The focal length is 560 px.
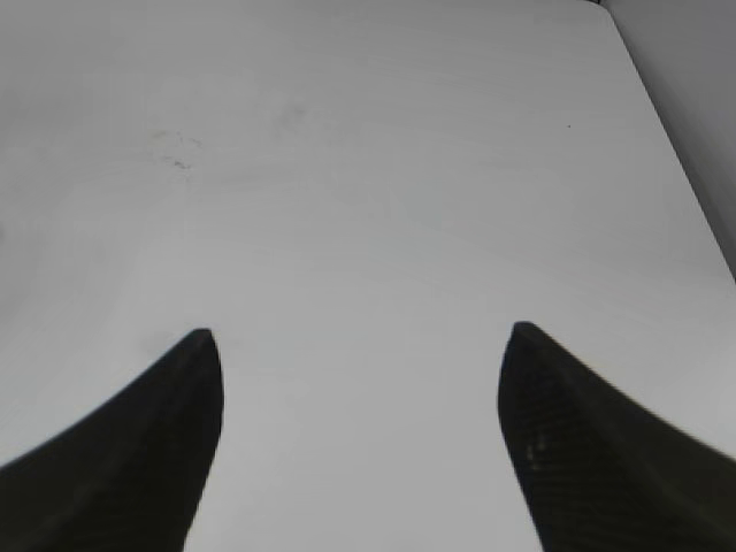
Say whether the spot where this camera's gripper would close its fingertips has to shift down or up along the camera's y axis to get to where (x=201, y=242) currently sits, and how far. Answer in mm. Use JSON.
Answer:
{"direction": "up", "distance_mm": 34}

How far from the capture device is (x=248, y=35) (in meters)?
0.537

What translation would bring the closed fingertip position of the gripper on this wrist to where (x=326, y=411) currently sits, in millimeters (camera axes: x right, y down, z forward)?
(-24, 65, 205)

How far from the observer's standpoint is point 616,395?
0.299 feet

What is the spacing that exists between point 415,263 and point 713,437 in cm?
20.4

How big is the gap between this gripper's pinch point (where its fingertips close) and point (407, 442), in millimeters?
213

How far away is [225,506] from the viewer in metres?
0.293

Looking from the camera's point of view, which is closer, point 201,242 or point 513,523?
point 513,523

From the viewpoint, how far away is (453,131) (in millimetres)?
473

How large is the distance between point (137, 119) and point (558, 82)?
36.8cm

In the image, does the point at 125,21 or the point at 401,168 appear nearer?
the point at 401,168

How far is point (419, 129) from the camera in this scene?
47.1 cm

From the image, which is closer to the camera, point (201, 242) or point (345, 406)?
point (345, 406)

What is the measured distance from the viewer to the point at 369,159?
0.448 metres

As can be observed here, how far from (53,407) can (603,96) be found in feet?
1.597

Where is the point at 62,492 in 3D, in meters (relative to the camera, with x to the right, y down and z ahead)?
(-0.036, 0.027, 0.066)

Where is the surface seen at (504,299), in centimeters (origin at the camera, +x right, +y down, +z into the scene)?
(8.9, 3.0, 37.7)

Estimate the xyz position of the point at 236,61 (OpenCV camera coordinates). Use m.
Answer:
(-0.121, -0.175, 0.512)

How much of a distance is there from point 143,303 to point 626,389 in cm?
30.4

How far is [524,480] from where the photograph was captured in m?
0.109

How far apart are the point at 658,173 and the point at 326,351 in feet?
1.003

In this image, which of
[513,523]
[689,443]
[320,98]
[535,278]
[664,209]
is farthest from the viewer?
[320,98]

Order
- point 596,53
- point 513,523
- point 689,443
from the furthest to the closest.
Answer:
point 596,53
point 513,523
point 689,443

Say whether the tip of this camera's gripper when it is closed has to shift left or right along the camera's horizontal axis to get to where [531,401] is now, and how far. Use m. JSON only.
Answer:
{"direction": "right", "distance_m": 0.031}

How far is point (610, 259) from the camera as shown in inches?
15.78

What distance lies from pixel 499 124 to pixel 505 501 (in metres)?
0.303

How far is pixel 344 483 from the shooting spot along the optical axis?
0.303 meters
